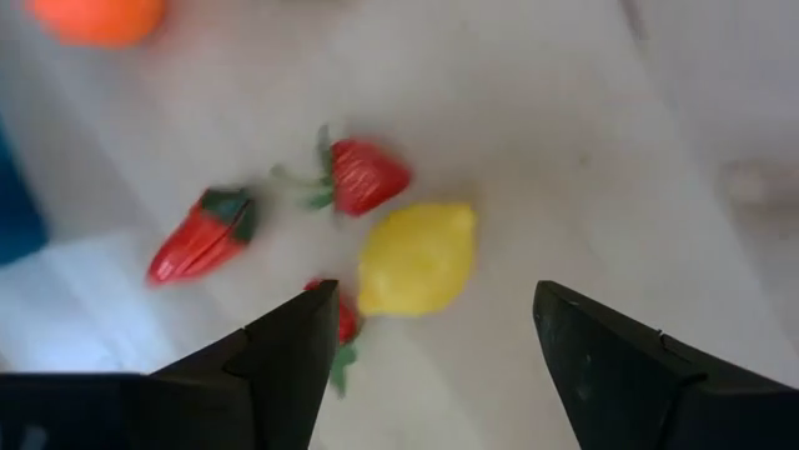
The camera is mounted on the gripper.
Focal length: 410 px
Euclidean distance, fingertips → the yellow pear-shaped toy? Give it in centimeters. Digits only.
4.2

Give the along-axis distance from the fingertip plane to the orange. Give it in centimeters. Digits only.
7.5

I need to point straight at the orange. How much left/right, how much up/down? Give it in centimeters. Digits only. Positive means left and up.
+13.1, +7.7

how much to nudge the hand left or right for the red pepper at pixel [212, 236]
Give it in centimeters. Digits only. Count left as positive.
+9.4

